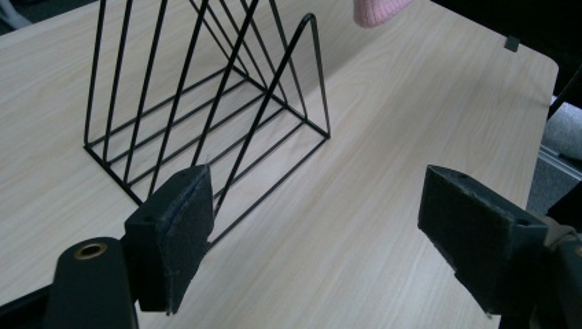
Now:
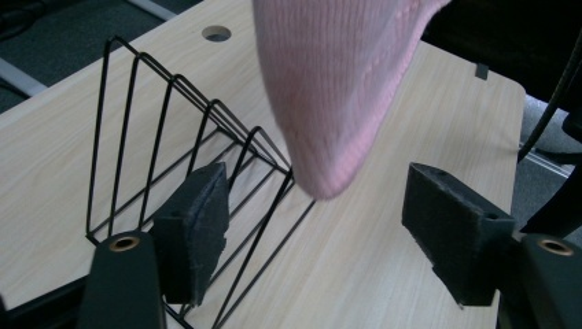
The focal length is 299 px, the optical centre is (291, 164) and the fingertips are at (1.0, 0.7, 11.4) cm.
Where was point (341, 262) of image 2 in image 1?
[346, 202]
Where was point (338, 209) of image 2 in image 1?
[348, 150]
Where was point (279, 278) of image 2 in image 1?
[278, 210]
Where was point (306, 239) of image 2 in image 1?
[312, 175]
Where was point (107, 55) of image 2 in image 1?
out of view
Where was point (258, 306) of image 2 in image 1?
[254, 232]
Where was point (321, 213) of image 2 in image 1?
[330, 152]
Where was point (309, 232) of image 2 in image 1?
[316, 169]
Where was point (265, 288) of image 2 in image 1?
[263, 217]
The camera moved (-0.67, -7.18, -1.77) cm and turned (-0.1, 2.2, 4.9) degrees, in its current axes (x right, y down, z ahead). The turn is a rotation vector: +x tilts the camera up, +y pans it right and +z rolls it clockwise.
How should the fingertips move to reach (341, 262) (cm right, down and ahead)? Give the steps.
Same point in image 1: (346, 202)
Lens distortion: small
Without the rotation = (346, 202) rotated by (0.1, -2.2, -4.9) degrees = (337, 197)
Disparity in y = 197 - 262 = -65 px
Pixels from centre = 197 - 164 = 33 px
Depth = (focal length × move down - pixels from centre × move ahead) / disparity = (299 × (-7.18) - 33 × (-1.77)) / (-65) = (-2146.82 - (-58.41)) / (-65) = -2088.41 / (-65) = 32.1 cm
Right of the camera = (x - centre x) × depth / focal length = (341 - 291) × 32.1 / 299 = 5.4 cm
Down from the camera = (y - centre y) × depth / focal length = (262 - 164) × 32.1 / 299 = 10.5 cm
From the fingertips = (right, down, depth) - fingertips = (5.4, 10.5, 32.1) - (1.0, 0.7, 11.4) = (4.4, 9.8, 20.7) cm
If I closed now, would that point be between the fingertips? no
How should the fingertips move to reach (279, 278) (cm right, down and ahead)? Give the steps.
Same point in image 1: (278, 210)
Lens distortion: small
Without the rotation = (278, 210) rotated by (0.1, -2.2, -4.9) degrees = (270, 211)
Disparity in y = 211 - 278 = -67 px
Pixels from centre = 211 - 164 = 47 px
Depth = (focal length × move down - pixels from centre × move ahead) / disparity = (299 × (-7.18) - 47 × (-1.77)) / (-67) = (-2146.82 - (-83.19)) / (-67) = -2063.63 / (-67) = 30.8 cm
Right of the camera = (x - centre x) × depth / focal length = (279 - 291) × 30.8 / 299 = -1.2 cm
Down from the camera = (y - centre y) × depth / focal length = (278 - 164) × 30.8 / 299 = 11.7 cm
From the fingertips = (right, down, depth) - fingertips = (-1.2, 11.7, 30.8) - (1.0, 0.7, 11.4) = (-2.2, 11.0, 19.4) cm
If I closed now, would that point be between the fingertips? no
